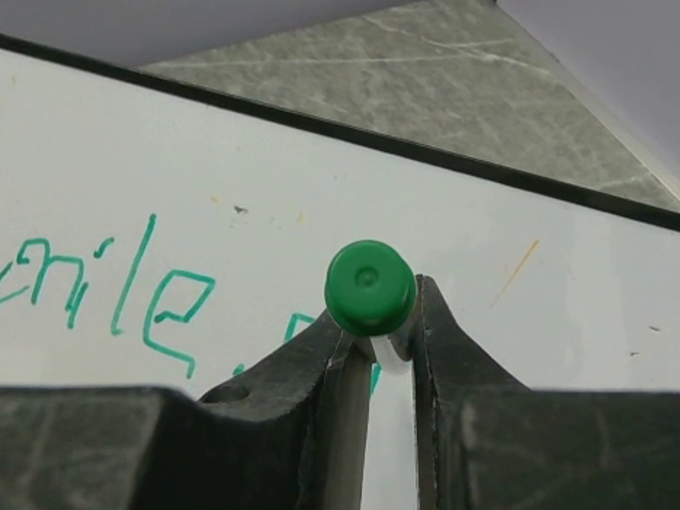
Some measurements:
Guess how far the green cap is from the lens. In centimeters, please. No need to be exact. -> 10cm.
